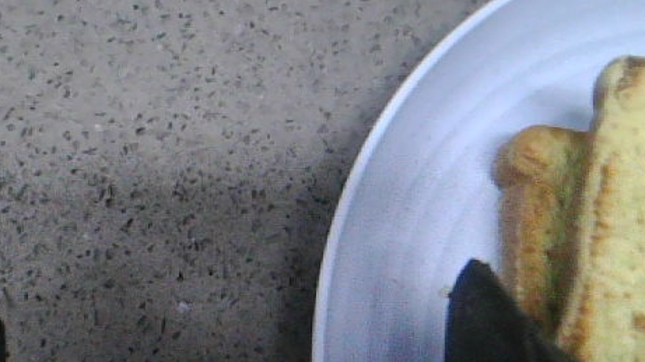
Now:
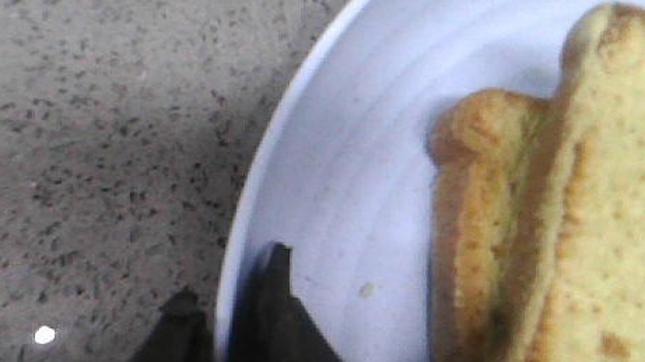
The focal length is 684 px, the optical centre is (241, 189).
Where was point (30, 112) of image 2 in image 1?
[172, 124]
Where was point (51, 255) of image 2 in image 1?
[190, 238]
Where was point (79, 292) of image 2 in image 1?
[213, 269]
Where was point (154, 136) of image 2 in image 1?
[273, 143]
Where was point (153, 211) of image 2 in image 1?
[273, 205]
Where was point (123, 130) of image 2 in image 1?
[248, 139]
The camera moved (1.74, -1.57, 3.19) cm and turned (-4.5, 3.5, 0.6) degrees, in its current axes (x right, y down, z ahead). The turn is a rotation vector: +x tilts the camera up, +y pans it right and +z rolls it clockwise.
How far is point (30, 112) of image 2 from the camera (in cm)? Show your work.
Match in image 1: (172, 124)
Lens distortion: small
Without the rotation = (172, 124) rotated by (4.5, -3.5, -0.6) degrees = (128, 69)
Disparity in x = 128 - 30 = 98 px
Pixels from centre = 128 - 241 = -113 px
Depth = (focal length * move right - pixels from centre * move ahead) / disparity = (684 * 1.74 - (-113) * 3.19) / 98 = (1190.16 - (-360.47)) / 98 = 1550.63 / 98 = 15.8 cm
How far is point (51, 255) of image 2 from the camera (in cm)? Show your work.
Match in image 1: (190, 238)
Lens distortion: small
Without the rotation = (190, 238) rotated by (4.5, -3.5, -0.6) degrees = (148, 185)
Disparity in x = 148 - 51 = 97 px
Pixels from centre = 148 - 241 = -93 px
Depth = (focal length * move right - pixels from centre * move ahead) / disparity = (684 * 1.74 - (-93) * 3.19) / 97 = (1190.16 - (-296.67)) / 97 = 1486.83 / 97 = 15.3 cm
